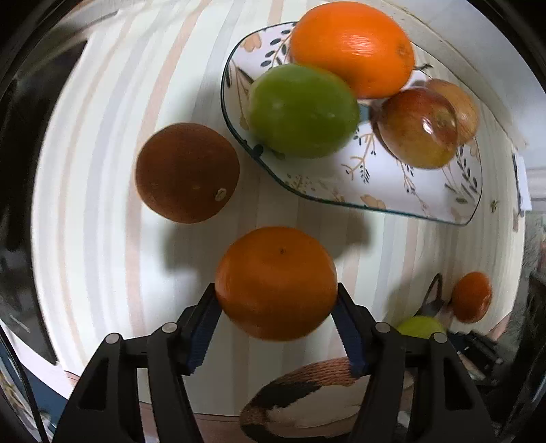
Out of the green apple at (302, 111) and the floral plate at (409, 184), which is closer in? The green apple.
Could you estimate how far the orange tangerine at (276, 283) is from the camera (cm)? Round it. About 9 cm.
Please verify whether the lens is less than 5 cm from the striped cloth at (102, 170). No.
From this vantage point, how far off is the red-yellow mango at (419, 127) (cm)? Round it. About 10 cm.
